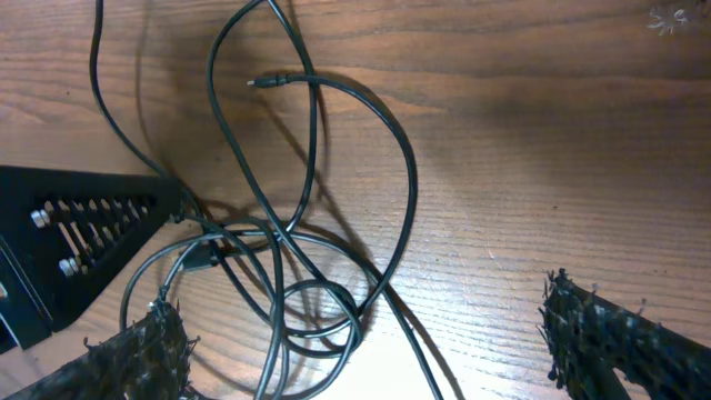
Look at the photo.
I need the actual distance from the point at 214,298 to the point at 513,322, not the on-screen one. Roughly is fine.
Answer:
0.20 m
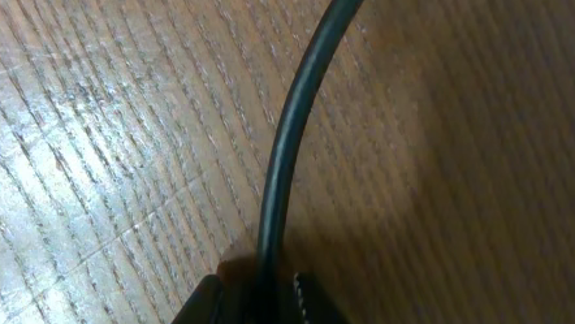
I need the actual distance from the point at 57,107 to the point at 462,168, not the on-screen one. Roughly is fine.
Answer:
0.09 m
